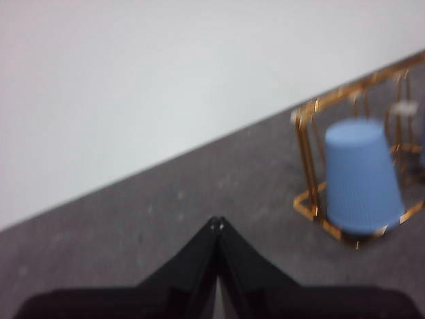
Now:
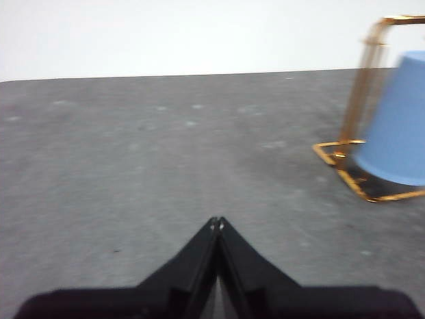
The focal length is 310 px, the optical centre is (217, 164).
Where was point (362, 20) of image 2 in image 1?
[290, 64]
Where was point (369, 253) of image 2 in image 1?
hidden
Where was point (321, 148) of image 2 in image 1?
[299, 204]
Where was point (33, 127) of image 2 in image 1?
[45, 274]
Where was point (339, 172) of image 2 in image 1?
[320, 224]
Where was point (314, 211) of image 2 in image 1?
[313, 274]
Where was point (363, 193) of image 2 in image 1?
[346, 240]
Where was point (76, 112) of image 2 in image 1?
[78, 242]
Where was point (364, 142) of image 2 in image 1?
[329, 201]
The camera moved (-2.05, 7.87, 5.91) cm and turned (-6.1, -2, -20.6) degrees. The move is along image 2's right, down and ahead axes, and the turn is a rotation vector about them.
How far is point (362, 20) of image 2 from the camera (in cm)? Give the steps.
In image 1: (290, 64)
Lens distortion: small
Without the rotation = (290, 64) rotated by (6.1, 2, 20.6) degrees = (342, 62)
Shift in y = 62 - 20 = 42 px
Pixels from centre = 62 - 164 = -102 px
Depth = (focal length × move down - pixels from centre × move ahead) / shift = (310 × 7.87 - (-102) × 5.91) / 42 = (2439.7 - (-602.82)) / 42 = 3042.52 / 42 = 72.4 cm
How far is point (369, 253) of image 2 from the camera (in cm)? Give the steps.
In image 1: hidden, so can't triangulate
Estimated depth ≈ 28.1 cm
